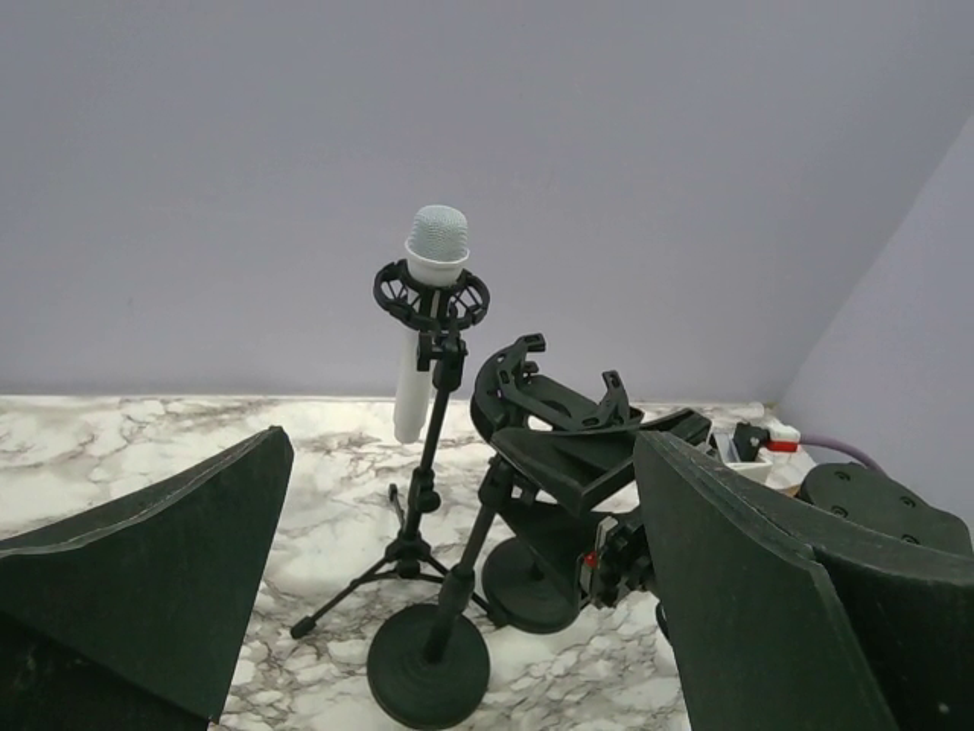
TCP to the microphone along tool axis ... 27.3 cm
jaw tip to the round-base stand at (431, 696) distance ... 43.5 cm
TCP advance needed to reach the tripod stand at (458, 305) ... 29.2 cm
the tripod stand at (458, 305) left-right relation to gripper ... left
the microphone sideways distance from gripper ... 3.3 cm to the left
